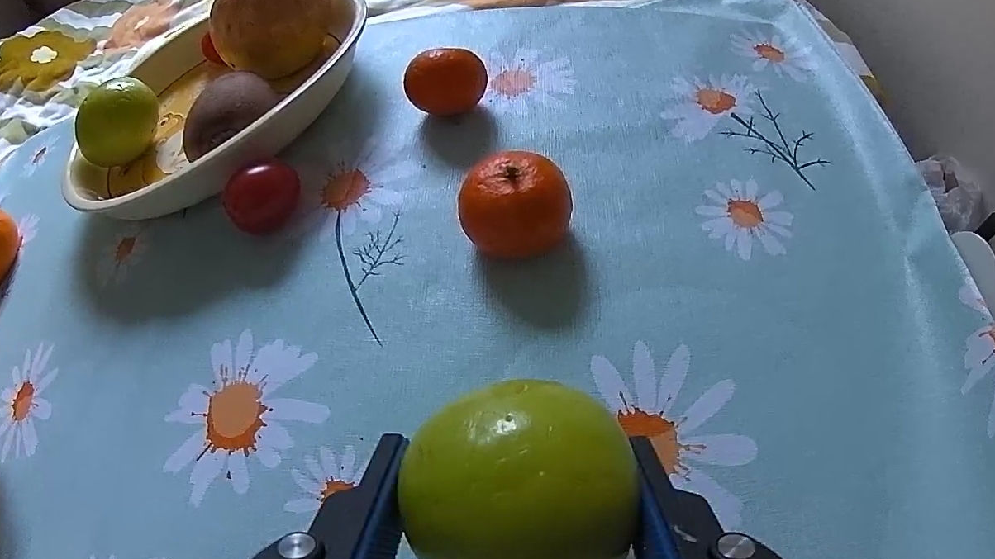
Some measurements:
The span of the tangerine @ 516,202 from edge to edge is 3.7 cm.
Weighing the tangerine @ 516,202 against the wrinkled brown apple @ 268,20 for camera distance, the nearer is the tangerine.
